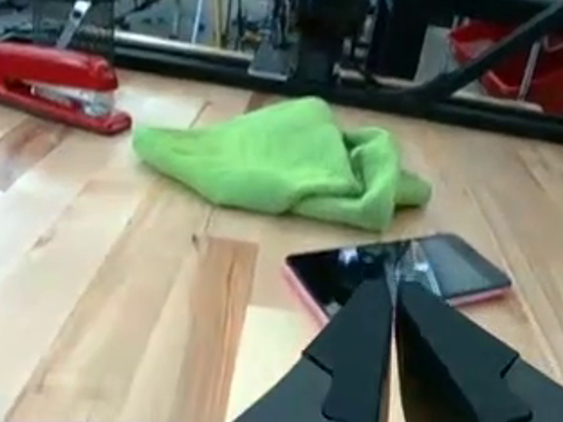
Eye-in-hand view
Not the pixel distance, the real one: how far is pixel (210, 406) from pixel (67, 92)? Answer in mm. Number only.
380
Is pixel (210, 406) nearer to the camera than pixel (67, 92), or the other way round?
pixel (210, 406)
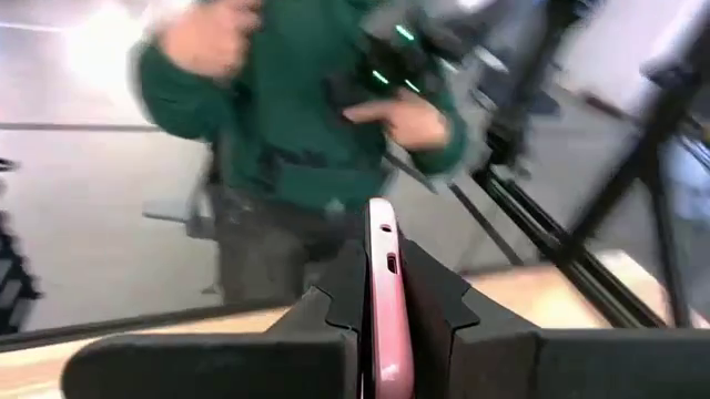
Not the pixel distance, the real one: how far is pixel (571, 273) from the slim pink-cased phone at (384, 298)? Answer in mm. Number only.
664
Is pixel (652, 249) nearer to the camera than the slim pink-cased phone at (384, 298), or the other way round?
slim pink-cased phone at (384, 298)
